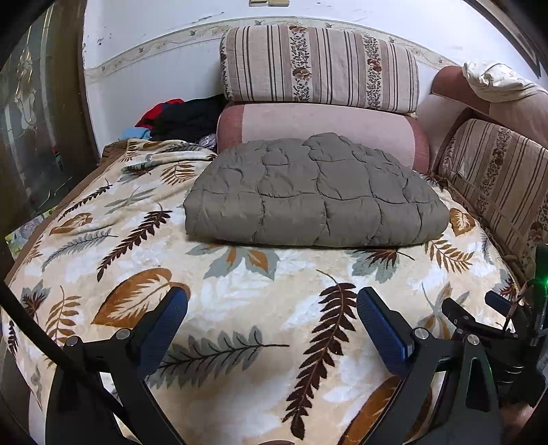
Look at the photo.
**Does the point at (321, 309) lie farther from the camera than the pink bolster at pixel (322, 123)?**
Nope

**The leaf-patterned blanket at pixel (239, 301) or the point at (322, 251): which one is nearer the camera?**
The leaf-patterned blanket at pixel (239, 301)

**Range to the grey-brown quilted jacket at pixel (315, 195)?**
Approx. 325 mm

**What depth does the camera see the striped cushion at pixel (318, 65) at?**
Approx. 546 mm

